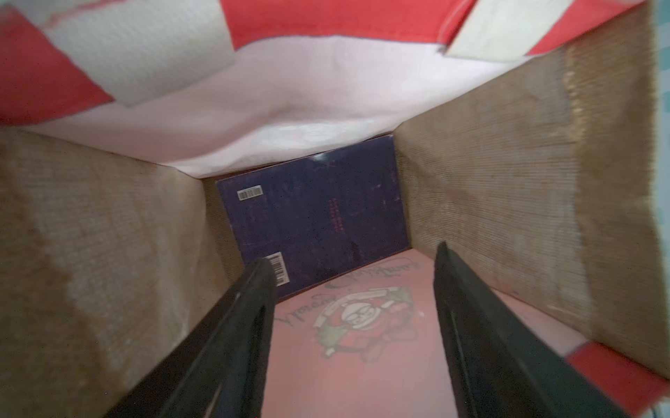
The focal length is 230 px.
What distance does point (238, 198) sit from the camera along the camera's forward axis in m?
0.22

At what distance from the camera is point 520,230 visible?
0.536ft

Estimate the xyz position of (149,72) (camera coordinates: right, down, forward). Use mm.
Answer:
(-50, -33, 64)

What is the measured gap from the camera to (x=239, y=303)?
72 mm

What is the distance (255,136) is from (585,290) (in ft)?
0.70

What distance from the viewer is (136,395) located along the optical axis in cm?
4.8

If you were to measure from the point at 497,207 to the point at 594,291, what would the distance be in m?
0.07

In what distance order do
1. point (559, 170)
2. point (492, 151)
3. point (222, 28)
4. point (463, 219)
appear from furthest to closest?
point (463, 219) → point (492, 151) → point (559, 170) → point (222, 28)

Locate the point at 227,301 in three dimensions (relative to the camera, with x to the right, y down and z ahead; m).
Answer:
(-0.033, 0.029, 0.072)

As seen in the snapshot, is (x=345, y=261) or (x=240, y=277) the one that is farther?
(x=345, y=261)

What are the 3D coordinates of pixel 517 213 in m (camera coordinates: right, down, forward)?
(0.127, 0.008, 0.162)

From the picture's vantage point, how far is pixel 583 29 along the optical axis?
3.77 inches

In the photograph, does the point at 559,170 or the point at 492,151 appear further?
the point at 492,151

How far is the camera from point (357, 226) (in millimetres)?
270

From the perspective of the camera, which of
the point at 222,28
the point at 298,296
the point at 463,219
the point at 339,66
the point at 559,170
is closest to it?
the point at 222,28

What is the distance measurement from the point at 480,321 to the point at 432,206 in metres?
0.18

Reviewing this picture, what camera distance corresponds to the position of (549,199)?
0.463 feet

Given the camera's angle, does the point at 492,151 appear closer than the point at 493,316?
No

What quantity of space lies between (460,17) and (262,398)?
13.6 cm

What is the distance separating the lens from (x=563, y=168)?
0.423ft

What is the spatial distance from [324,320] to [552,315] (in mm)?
176

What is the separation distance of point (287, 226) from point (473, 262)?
180 millimetres

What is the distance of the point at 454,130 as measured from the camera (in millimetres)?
187
